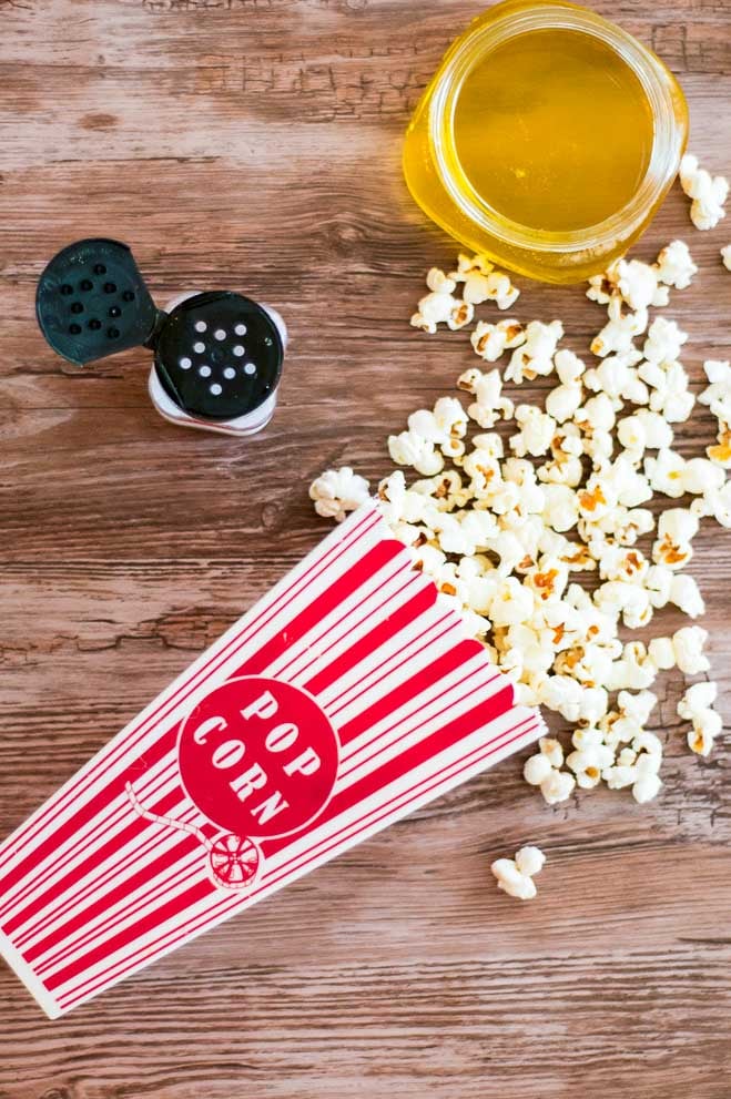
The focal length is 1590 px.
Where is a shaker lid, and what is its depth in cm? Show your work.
Location: (219, 355)
Edge pixels: (181, 302), (256, 407)
Span in the image = sqrt((256 - 181)^2 + (407 - 302)^2) = 129 px
Physical span ≈ 4.1 cm
Distance from the camera = focal length * physical span / span in the image = 1590 * 4.1 / 129 = 50.5 cm
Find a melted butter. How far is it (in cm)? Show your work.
Location: (554, 130)
Edge pixels: (505, 43), (602, 219)
Span in the image = sqrt((602 - 505)^2 + (219 - 43)^2) = 201 px
Physical span ≈ 7.0 cm
Distance from the camera = focal length * physical span / span in the image = 1590 * 7.0 / 201 = 55.4 cm
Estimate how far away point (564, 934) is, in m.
0.560
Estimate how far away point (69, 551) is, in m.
0.549
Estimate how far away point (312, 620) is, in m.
0.526
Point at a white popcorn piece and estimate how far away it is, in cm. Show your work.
Location: (484, 282)
Edge pixels: (457, 264), (515, 302)
Span in the image = sqrt((515 - 457)^2 + (302 - 264)^2) = 69 px
Physical span ≈ 2.4 cm
Distance from the camera = focal length * physical span / span in the image = 1590 * 2.4 / 69 = 55.3 cm
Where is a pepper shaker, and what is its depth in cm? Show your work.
Location: (180, 336)
Edge pixels: (42, 274), (275, 394)
Span in the image = sqrt((275 - 42)^2 + (394 - 274)^2) = 262 px
Physical span ≈ 8.4 cm
Distance from the camera = focal length * physical span / span in the image = 1590 * 8.4 / 262 = 51.0 cm
